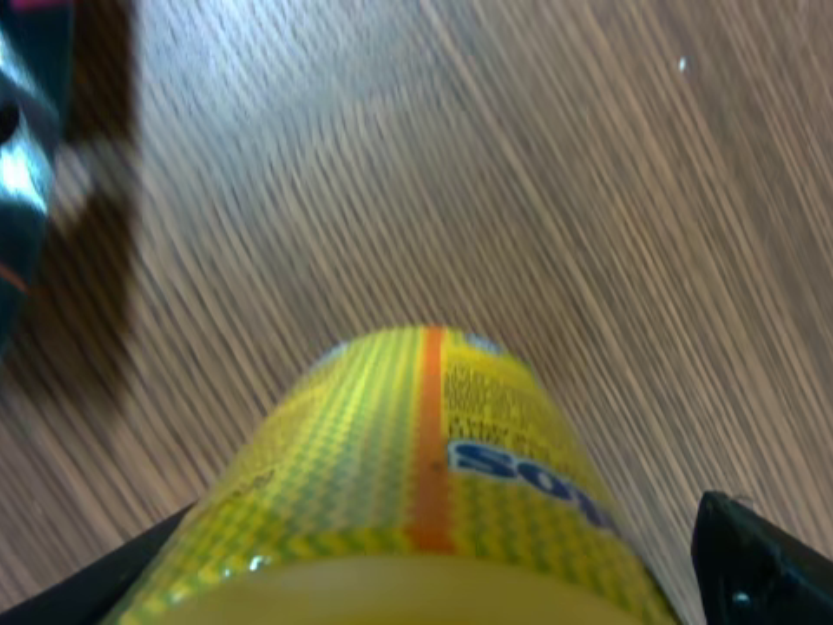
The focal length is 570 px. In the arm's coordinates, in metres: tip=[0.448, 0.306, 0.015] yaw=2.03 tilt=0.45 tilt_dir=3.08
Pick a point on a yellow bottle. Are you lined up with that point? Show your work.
Yellow bottle: pixel (408, 509)
Where the gripper would land: (441, 469)
Error right in the image: about -0.014 m
Error up in the image: about 0.016 m (measured parallel to the ground, though from here the point appears below the landing spot)
Image right, in the arm's axes = (cos(yaw), sin(yaw)) = (cos(2.03), sin(2.03)) = (-0.443, 0.896)
Image up, in the arm's axes = (-sin(yaw), cos(yaw)) = (-0.896, -0.443)
Move = error right * image right + error up * image up = -0.014 * (-0.443, 0.896) + 0.016 * (-0.896, -0.443) = (-0.008, -0.020) m
New position = tip + move = (0.448, 0.306) + (-0.008, -0.020) = (0.440, 0.286) m
Distance to move = sqrt((-0.008)^2 + (-0.020)^2) = 0.022 m
Lined up (within 0.02 m)? 0.022 >= 0.02, so no
